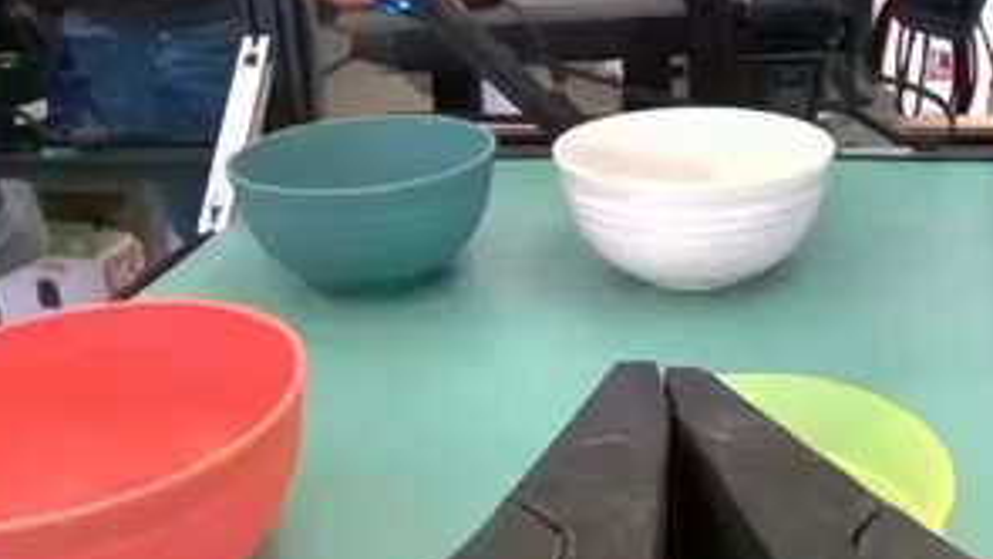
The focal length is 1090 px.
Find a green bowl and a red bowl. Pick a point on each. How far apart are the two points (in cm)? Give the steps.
Green bowl: at (358, 237), depth ≈ 58.5 cm
Red bowl: at (52, 473), depth ≈ 41.4 cm
Gap across the image ≈ 12.4 cm
Depth gap = 58.5 - 41.4 = 17.1 cm
Distance = √(gap across the image² + depth gap²) = √(12.4² + 17.1²) = 21.1 cm
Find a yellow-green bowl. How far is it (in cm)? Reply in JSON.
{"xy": [873, 439], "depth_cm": 37.6}
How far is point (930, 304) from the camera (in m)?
0.571
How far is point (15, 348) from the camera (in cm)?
40.8
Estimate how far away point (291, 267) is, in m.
0.609
